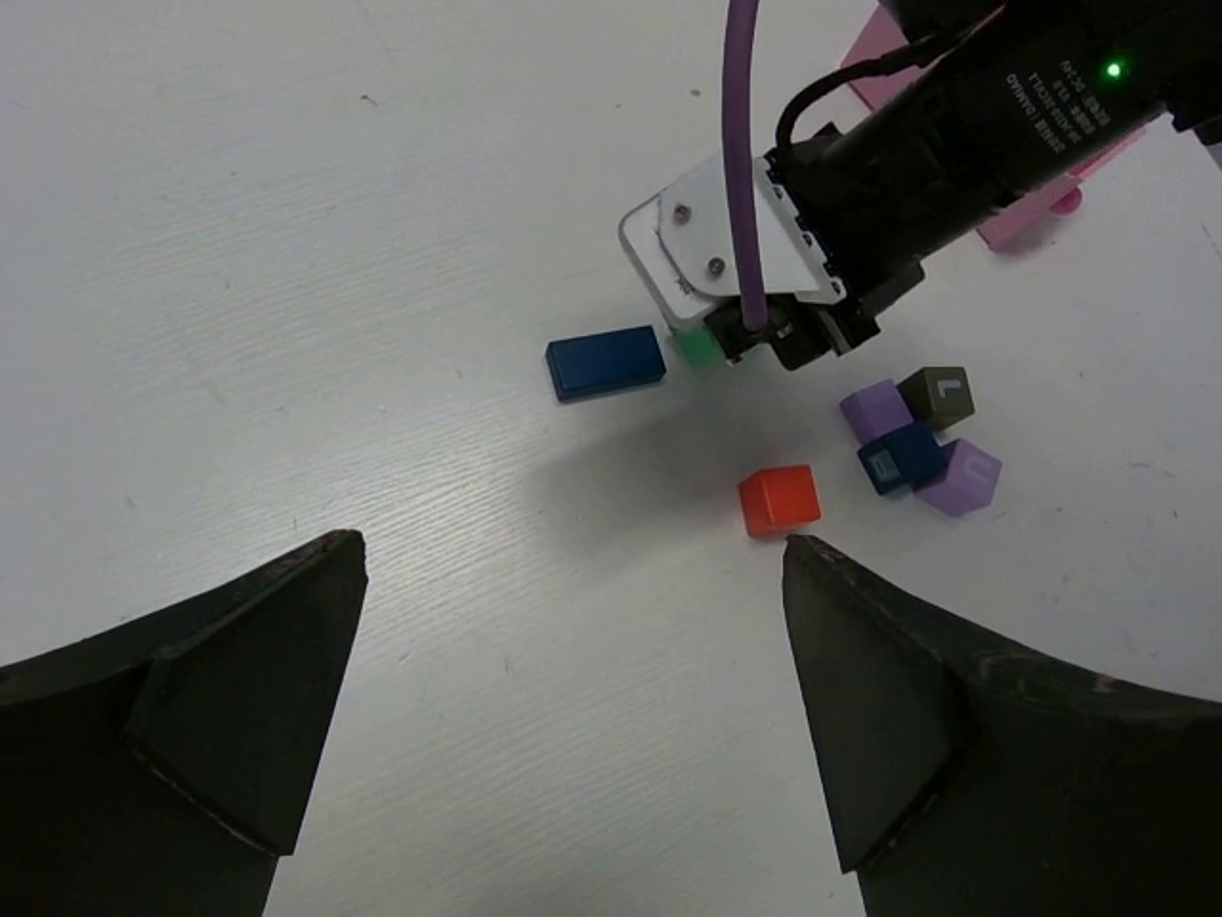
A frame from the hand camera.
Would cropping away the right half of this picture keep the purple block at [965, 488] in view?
No.
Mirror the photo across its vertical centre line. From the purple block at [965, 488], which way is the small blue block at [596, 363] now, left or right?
Right.
